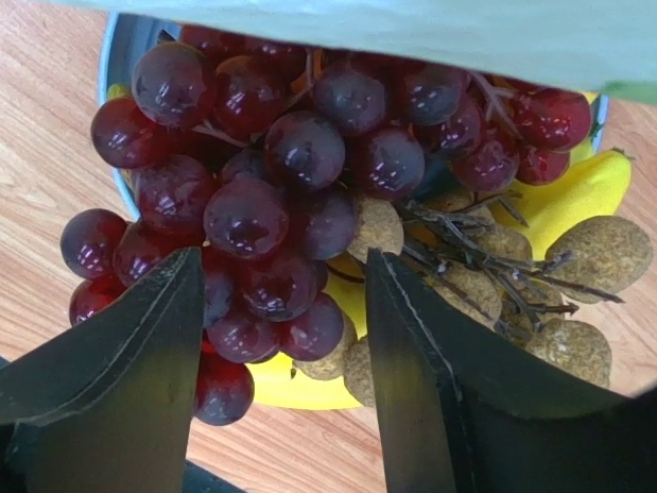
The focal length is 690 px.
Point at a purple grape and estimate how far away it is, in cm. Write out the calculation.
Position in the image: (283, 170)
Edges: (270, 127), (340, 174)
Apparent size = √((340 - 270)² + (174 - 127)²) = 84 px
Real size ≈ 2.0 cm
Depth = focal length · real size / apparent size = 690 · 2.0 / 84 = 16.4 cm
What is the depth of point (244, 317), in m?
0.179
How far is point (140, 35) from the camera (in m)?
0.262
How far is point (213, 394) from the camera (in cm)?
19.4
